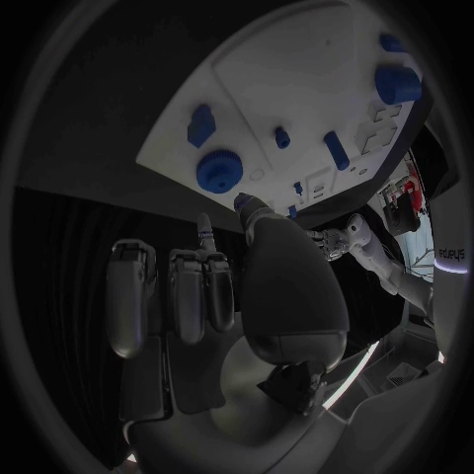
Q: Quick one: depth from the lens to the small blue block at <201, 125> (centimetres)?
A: 8.6 cm
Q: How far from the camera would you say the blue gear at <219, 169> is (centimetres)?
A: 15.3 cm
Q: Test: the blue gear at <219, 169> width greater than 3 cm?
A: yes
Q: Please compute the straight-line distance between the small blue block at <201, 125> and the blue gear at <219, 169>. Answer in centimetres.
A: 6.7 cm
